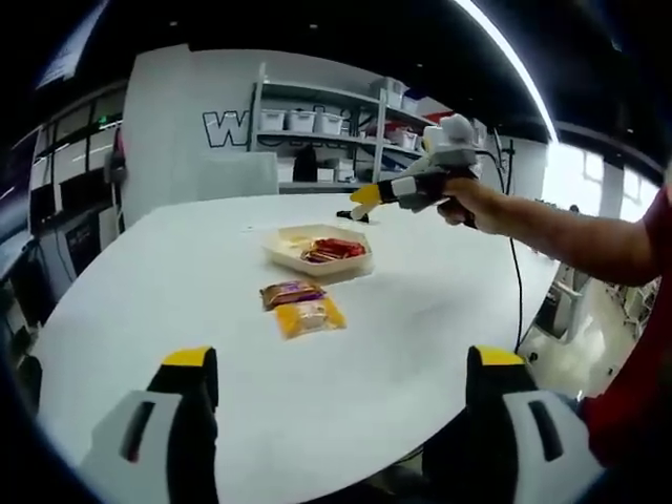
depth at point (372, 163) ... 3.021 m.
distance the container at (286, 246) to the yellow-wrapped snack at (307, 315) ... 0.237 m.
the brown-wrapped snack at (290, 293) → point (372, 163) length ... 3.093 m.
far object the container at (286, 246) vs the brown-wrapped snack at (290, 293) ... The container.
point (303, 326) depth ... 0.244 m.
point (285, 303) distance from viewpoint ... 0.281 m.
